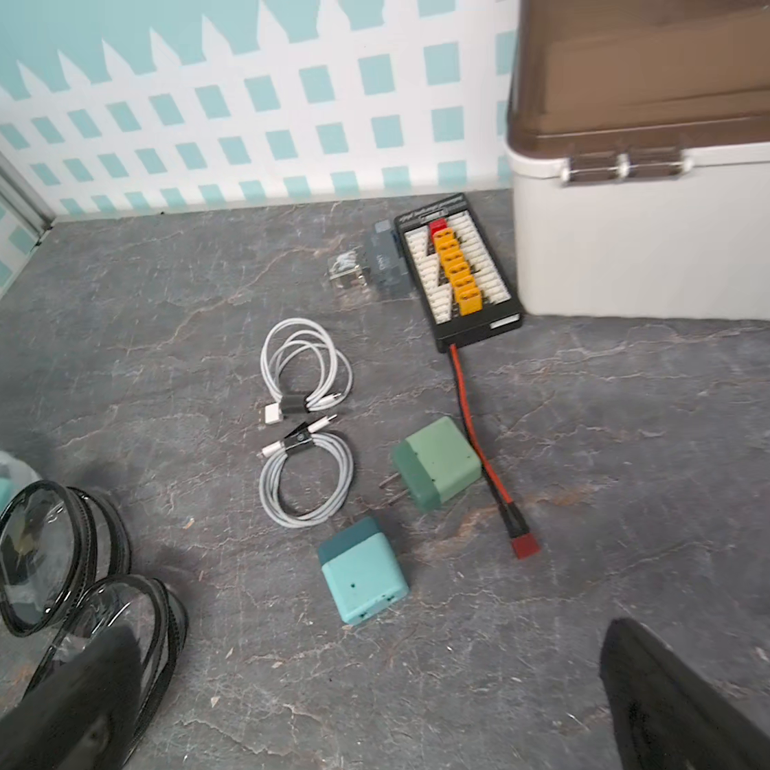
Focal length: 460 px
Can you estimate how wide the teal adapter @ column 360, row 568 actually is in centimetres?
4.2 cm

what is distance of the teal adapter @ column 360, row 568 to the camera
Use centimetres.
26.8 cm

